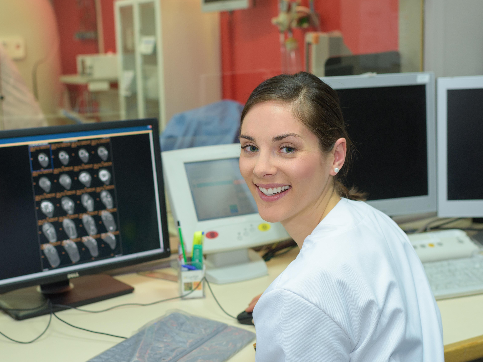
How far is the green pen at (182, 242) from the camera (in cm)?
142.6
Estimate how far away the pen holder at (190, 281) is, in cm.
139.5
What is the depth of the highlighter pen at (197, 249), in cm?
140.6
